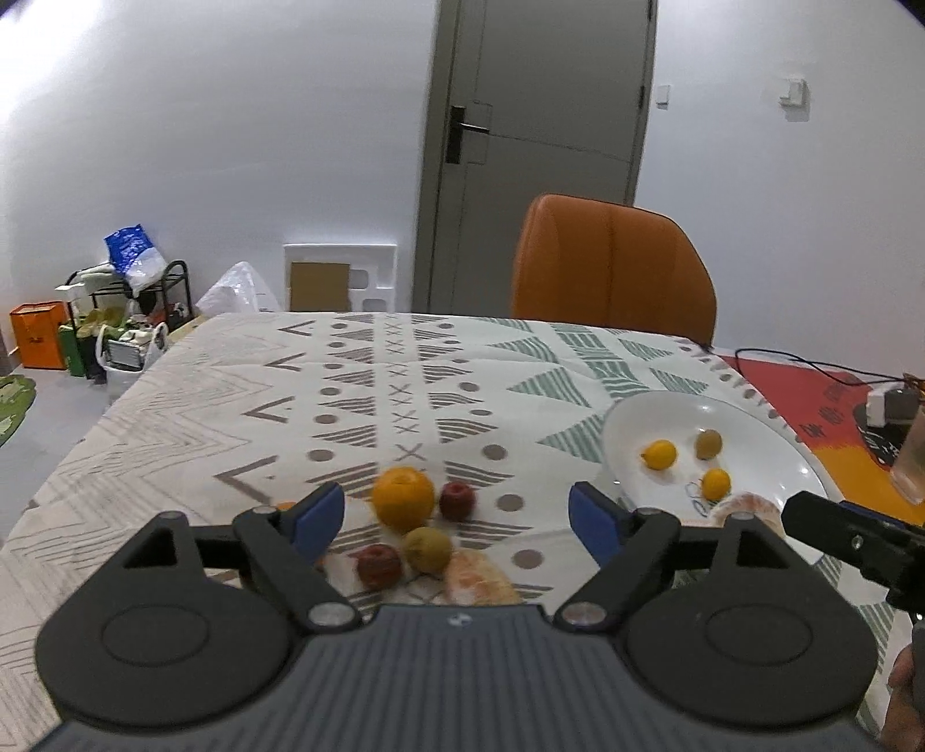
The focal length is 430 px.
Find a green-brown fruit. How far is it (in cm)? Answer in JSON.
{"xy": [426, 548], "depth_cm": 21.7}
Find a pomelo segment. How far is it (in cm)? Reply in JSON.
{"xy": [476, 579], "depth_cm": 20.0}
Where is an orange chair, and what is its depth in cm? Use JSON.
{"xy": [613, 268], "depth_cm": 80.4}
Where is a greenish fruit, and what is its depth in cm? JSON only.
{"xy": [709, 445], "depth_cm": 31.6}
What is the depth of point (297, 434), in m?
0.304
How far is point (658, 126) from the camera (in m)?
1.347
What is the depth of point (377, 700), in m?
0.040
